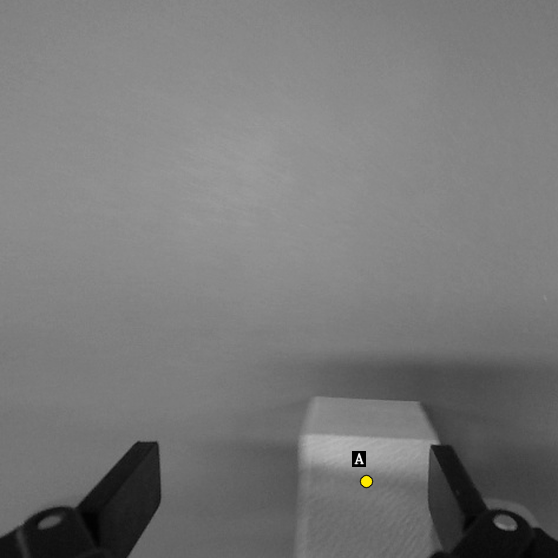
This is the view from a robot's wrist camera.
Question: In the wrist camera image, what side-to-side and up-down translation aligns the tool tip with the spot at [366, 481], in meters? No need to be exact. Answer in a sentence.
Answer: Aligning the claw with the spot at [366, 481] in the gripper's own frame takes 0.03 metres right and 0.02 metres down.

